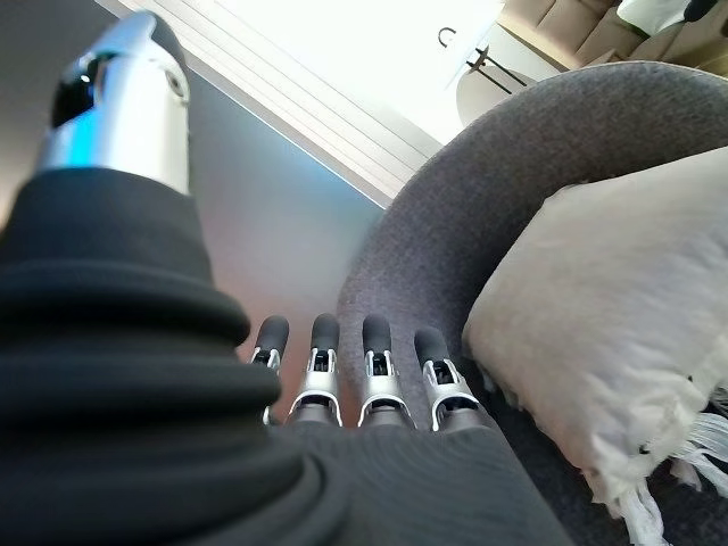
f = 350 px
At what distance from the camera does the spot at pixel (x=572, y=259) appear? 45.2 centimeters.
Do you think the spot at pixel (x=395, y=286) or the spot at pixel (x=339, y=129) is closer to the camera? The spot at pixel (x=395, y=286).
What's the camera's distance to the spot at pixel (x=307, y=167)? 105.9 centimeters.
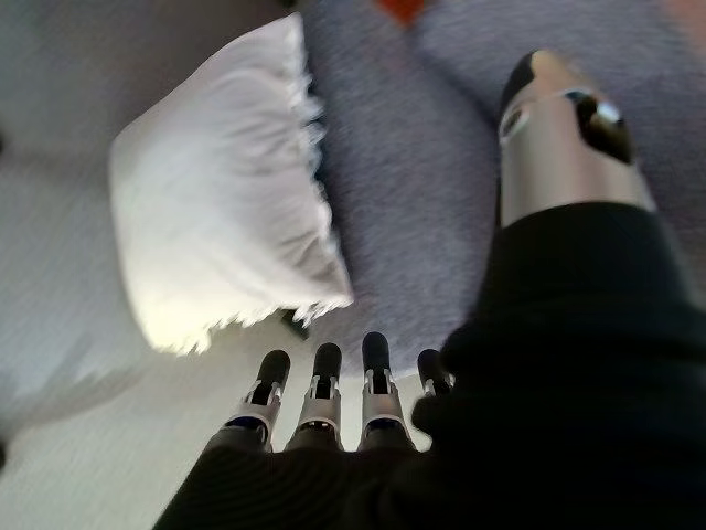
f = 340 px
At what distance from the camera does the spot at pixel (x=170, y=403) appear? 60.6 centimeters.
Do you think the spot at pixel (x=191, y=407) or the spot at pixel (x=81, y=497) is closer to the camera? The spot at pixel (x=81, y=497).
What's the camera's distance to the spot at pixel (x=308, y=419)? 11.2 centimeters.
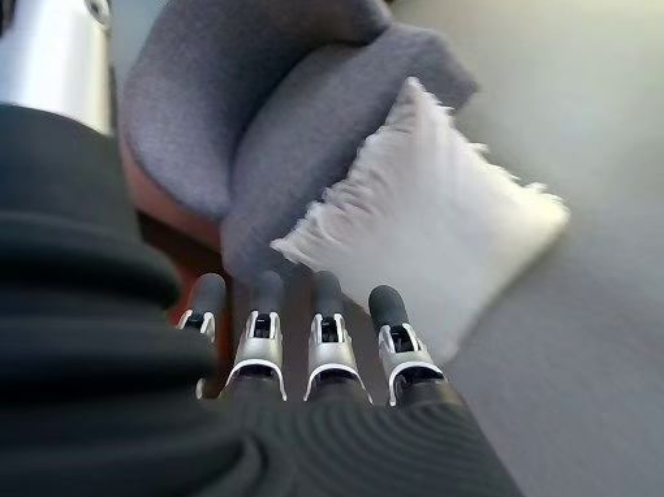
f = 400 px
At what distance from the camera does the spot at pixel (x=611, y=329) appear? 77.0 centimeters.
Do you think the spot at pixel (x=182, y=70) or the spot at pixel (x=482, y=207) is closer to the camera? The spot at pixel (x=482, y=207).
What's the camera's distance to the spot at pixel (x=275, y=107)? 113.7 centimeters.
